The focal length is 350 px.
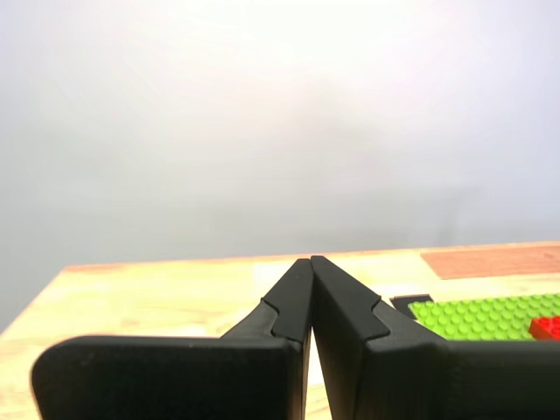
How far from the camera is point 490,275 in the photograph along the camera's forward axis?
19.44 inches

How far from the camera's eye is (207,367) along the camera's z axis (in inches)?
1.37

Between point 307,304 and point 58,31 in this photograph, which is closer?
point 307,304

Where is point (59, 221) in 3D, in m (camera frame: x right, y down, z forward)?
(-0.658, 0.038, 1.029)

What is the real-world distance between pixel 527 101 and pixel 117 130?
1.191 metres

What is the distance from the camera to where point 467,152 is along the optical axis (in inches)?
41.75

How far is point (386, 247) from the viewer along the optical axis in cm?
116.9

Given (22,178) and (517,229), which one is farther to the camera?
(517,229)

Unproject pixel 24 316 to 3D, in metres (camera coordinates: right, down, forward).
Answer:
(-0.313, 0.132, 0.421)

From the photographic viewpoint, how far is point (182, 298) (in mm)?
451

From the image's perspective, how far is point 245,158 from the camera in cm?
101.3

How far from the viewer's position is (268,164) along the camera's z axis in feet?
3.369

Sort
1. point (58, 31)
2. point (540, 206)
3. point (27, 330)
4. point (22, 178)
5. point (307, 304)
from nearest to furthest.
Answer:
point (307, 304) → point (27, 330) → point (58, 31) → point (22, 178) → point (540, 206)

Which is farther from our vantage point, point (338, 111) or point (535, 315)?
point (338, 111)

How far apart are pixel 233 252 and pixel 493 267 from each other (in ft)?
2.547

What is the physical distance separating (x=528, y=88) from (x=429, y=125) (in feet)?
0.997

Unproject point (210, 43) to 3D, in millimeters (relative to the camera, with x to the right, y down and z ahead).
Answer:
(-174, -432, 890)

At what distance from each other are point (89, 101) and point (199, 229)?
0.469 m

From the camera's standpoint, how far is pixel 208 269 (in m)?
0.518

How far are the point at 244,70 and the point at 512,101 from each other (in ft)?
2.594

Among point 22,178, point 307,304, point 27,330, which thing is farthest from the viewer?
point 22,178

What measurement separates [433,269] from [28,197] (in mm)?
1080

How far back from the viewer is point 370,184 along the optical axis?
1.078 m
